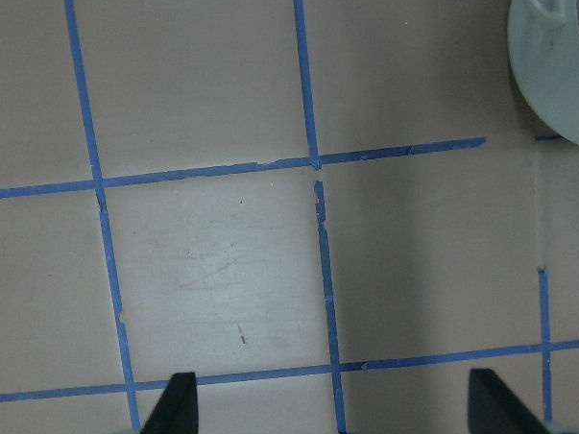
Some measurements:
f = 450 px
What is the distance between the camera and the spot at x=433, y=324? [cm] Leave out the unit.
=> 49.6
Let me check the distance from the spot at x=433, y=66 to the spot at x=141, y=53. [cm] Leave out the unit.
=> 30.4
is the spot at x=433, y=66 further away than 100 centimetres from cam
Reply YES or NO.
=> NO.
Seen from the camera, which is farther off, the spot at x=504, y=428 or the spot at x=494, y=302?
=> spot at x=494, y=302
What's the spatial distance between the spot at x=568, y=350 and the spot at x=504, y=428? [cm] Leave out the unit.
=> 46.9
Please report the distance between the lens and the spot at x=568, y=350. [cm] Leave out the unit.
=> 49.6
